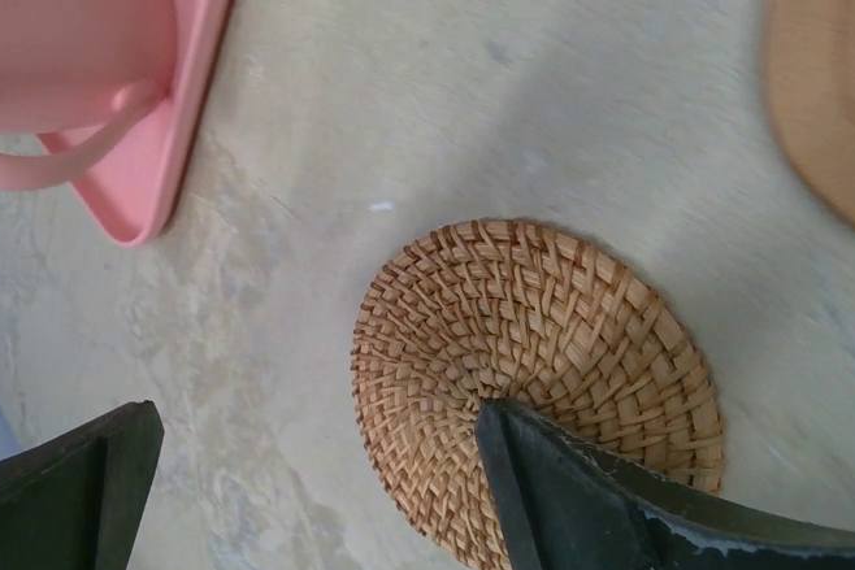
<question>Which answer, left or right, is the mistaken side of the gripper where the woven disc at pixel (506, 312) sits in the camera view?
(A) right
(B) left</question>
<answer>(B)</answer>
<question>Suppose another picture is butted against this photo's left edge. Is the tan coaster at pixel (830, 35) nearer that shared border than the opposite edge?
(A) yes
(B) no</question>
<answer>(B)</answer>
